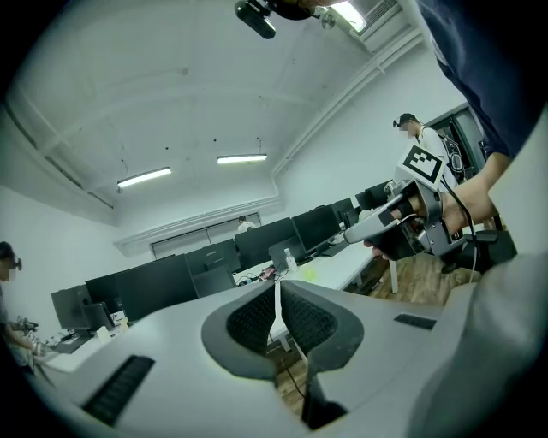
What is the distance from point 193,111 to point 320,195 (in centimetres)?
329.8

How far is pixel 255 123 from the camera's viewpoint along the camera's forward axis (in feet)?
8.501

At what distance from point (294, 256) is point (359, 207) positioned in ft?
4.410

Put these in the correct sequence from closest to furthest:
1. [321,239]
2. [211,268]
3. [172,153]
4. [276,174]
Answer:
[211,268]
[321,239]
[172,153]
[276,174]

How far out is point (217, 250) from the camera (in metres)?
1.126

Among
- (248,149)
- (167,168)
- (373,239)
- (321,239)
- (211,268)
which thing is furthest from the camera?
(248,149)

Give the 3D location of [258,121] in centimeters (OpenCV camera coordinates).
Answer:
(-38.5, -220.2, 253.8)

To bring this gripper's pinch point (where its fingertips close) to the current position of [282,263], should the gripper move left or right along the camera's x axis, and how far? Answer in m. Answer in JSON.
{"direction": "right", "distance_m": 0.062}

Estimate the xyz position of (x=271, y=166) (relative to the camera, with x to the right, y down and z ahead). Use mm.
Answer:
(-118, -1877, 4568)

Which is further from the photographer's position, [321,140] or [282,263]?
[321,140]

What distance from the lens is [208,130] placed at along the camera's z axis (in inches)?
89.70

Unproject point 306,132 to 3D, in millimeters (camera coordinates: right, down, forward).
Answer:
(736, -2023, 2698)

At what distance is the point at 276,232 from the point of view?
1342 mm

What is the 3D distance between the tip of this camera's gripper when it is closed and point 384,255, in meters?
0.186

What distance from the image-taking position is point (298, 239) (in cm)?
121.6

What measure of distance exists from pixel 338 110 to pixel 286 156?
1.846 meters

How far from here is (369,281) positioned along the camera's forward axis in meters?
1.364

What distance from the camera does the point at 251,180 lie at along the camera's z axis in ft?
13.834

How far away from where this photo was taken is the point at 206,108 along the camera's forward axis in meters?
1.779

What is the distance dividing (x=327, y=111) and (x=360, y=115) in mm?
642

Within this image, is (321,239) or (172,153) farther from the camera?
(172,153)

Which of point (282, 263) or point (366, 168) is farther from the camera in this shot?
point (366, 168)

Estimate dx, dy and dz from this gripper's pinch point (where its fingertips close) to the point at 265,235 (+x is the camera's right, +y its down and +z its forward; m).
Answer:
(-0.112, 0.140, 1.218)

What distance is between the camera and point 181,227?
122.75 inches

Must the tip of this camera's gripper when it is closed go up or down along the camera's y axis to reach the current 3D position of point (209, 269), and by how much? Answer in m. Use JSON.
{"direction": "down", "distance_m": 0.388}

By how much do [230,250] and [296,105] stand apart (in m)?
3.217

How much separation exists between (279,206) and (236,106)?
331.1 centimetres
